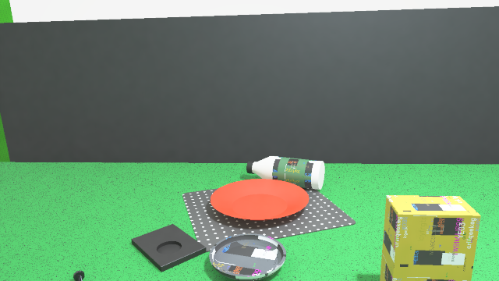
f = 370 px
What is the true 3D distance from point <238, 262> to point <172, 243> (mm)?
124 mm
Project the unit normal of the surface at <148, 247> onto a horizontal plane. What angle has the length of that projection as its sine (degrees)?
0°
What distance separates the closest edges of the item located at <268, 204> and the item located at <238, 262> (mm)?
39 mm
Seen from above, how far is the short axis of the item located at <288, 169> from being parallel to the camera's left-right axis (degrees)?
66°
